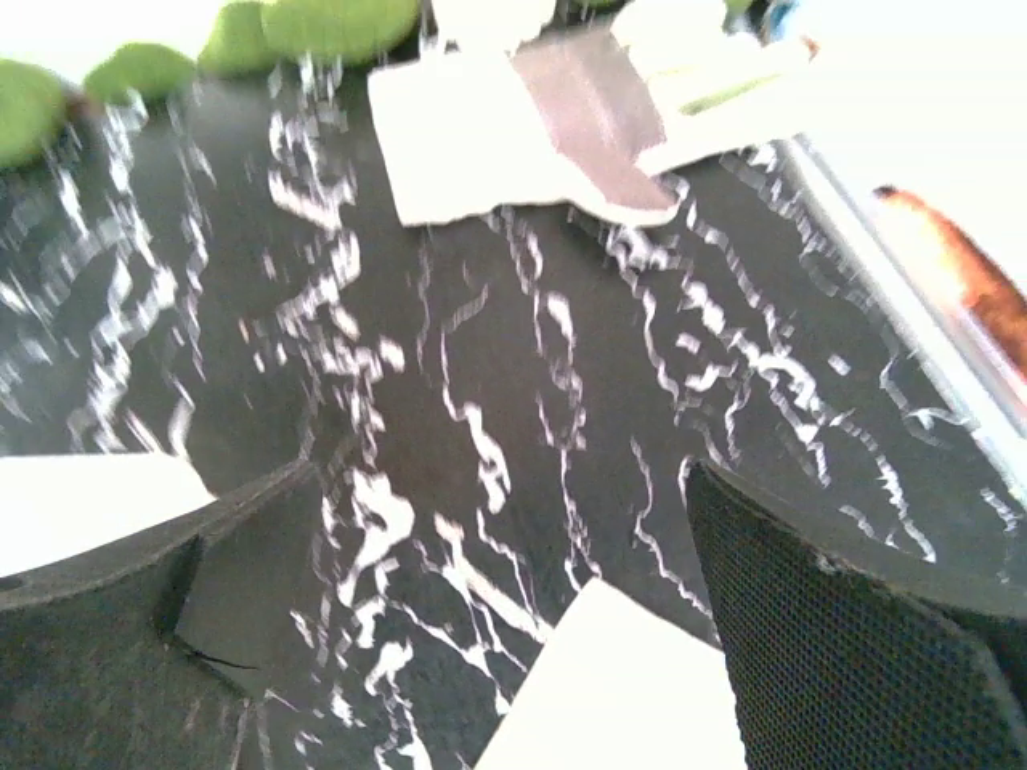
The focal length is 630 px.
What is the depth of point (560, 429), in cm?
29.2
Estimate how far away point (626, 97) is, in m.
0.371
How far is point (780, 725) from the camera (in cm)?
9.9
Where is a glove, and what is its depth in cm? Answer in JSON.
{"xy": [600, 108], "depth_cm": 36.7}
